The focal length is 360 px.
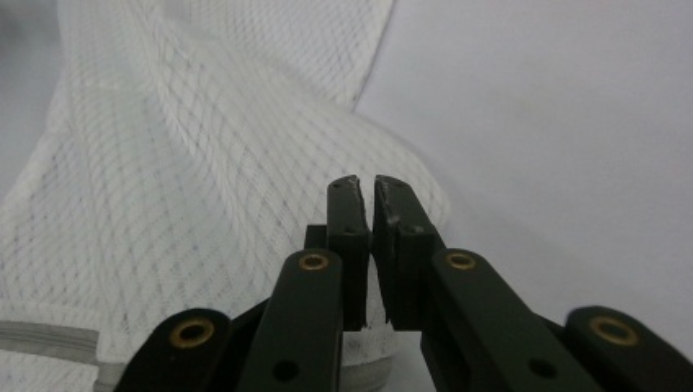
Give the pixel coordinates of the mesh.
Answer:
(162, 188)

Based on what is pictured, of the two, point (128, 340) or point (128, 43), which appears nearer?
point (128, 340)

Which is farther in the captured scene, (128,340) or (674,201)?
(674,201)

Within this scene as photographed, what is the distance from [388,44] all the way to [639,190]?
0.141 m

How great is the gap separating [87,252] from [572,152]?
0.221 m

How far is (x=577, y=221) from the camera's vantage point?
0.463 ft

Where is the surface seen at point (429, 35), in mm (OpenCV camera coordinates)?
(47, -91, 201)

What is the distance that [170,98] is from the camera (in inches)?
7.19

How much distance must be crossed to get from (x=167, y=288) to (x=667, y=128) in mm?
212

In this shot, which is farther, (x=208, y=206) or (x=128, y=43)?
(x=128, y=43)

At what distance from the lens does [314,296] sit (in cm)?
6.2

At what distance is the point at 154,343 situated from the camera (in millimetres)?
55

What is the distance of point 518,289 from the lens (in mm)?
134

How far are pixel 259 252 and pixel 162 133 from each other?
9.4 cm

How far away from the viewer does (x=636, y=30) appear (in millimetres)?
175

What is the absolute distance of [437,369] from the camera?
0.225 ft

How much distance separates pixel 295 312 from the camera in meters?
0.058

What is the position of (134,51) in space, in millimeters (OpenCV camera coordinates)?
(-121, -83, 203)
